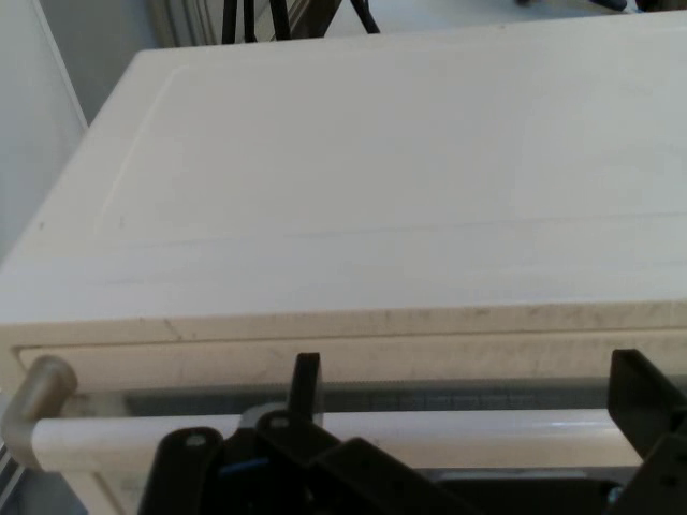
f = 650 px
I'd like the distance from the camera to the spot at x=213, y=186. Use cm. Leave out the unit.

35.9

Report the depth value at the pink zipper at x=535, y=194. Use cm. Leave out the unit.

pink zipper not found

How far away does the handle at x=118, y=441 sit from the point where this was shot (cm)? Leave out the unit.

26.0

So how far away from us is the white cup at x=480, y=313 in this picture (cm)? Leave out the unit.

not visible

